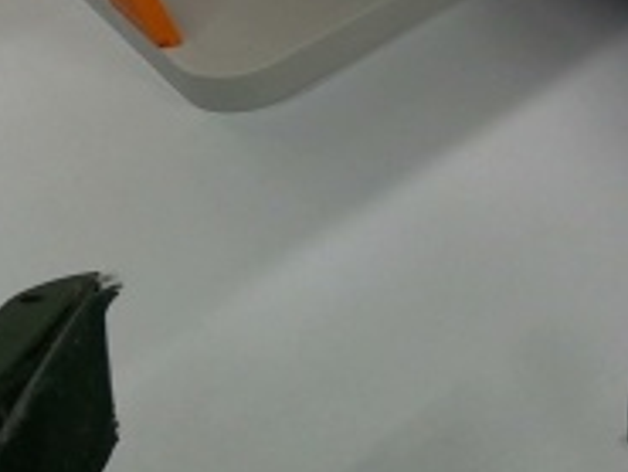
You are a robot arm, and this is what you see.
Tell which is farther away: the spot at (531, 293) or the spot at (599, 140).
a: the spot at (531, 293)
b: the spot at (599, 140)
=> b: the spot at (599, 140)
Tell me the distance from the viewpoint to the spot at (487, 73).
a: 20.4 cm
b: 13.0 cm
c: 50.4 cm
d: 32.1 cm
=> a: 20.4 cm
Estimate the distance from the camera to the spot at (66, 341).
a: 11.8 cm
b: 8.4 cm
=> b: 8.4 cm
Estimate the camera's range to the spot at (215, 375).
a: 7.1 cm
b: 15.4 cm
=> b: 15.4 cm
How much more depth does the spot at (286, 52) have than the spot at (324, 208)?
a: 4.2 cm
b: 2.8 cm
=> b: 2.8 cm
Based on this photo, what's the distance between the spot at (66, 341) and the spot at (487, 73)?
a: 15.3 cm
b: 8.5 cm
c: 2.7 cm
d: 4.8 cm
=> a: 15.3 cm
